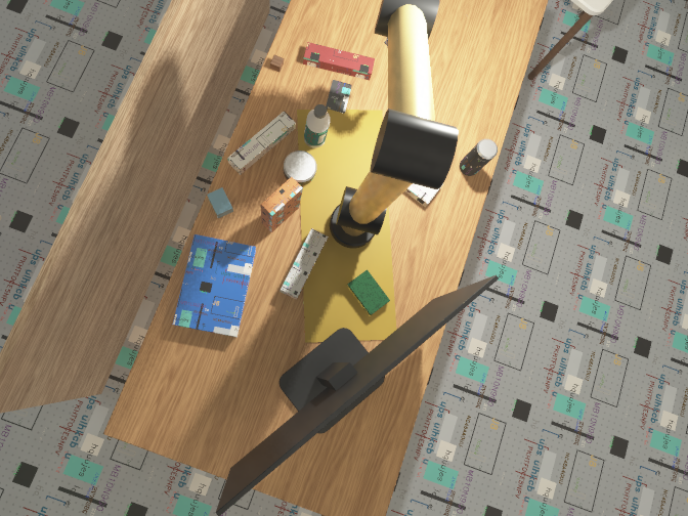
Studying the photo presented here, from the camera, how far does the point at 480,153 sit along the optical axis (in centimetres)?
136.7

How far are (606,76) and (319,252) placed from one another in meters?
1.690

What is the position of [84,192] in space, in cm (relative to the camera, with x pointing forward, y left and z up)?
(116.4, 55.7, 13.9)

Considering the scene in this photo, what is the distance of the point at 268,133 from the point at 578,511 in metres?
1.698

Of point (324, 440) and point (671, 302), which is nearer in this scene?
point (324, 440)

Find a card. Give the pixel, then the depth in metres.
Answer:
(338, 96), 1.485 metres

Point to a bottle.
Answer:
[316,126]

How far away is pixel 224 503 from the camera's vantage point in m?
0.840

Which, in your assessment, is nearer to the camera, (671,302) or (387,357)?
(387,357)

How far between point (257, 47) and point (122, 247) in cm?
106.8

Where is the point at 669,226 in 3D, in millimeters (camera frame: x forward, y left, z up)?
(2263, -1289, 124)

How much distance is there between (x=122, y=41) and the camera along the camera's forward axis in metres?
2.094

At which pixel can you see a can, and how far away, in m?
[478, 157], 1.379 m

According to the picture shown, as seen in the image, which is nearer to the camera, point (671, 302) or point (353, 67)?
point (353, 67)

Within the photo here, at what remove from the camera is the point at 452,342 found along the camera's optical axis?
2.054 meters

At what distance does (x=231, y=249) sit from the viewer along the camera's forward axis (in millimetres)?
1338

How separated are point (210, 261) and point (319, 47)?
2.096 feet

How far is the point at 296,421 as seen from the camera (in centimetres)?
109.4

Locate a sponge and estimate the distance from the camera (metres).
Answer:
(368, 293), 1.370 metres

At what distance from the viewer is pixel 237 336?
1.335 metres

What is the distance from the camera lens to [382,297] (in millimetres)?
1373
